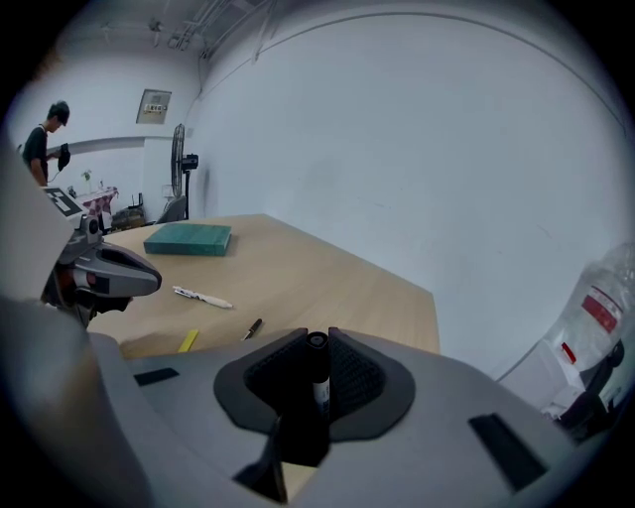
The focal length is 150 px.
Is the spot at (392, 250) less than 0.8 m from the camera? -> yes
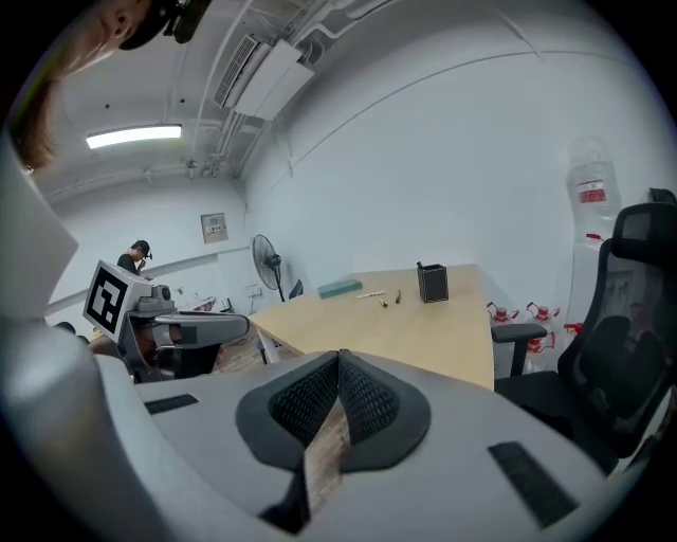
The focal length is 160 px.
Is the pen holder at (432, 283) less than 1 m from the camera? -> yes
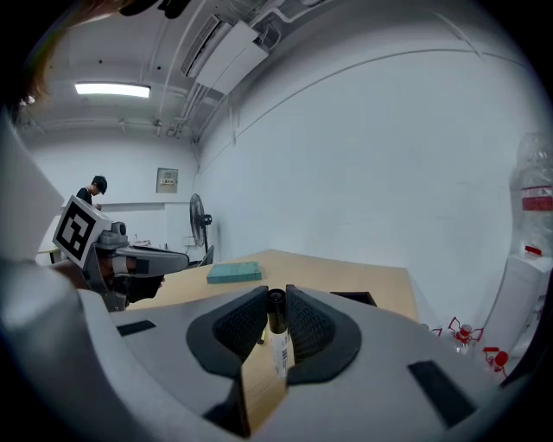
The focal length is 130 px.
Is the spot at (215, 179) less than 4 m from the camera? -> yes
